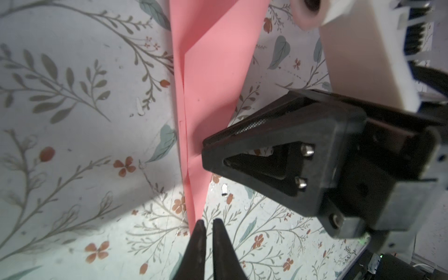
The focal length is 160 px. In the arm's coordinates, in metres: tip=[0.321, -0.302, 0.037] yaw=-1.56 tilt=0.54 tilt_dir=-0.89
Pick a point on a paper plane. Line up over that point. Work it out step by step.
Paper plane: pixel (210, 72)
Where the gripper would land: (190, 200)
Offset right in the picture ≈ 0.016 m
Offset up in the picture ≈ 0.093 m
Picture right, in the arm's axes = (cos(yaw), sin(yaw)) = (cos(-1.56), sin(-1.56)) = (0.011, -1.000)
Picture up, in the arm's axes = (-sin(yaw), cos(yaw)) = (1.000, 0.011)
Move = offset right · picture right + offset up · picture up = 0.016 · (0.011, -1.000) + 0.093 · (1.000, 0.011) = (0.093, -0.015) m
Goal = tip + move = (0.321, -0.302) + (0.093, -0.015) = (0.414, -0.317) m
Distance to move = √(0.093² + (-0.015)²) = 0.094 m
Lined up before the move (within 0.02 m)? 0.094 ≥ 0.02, so no
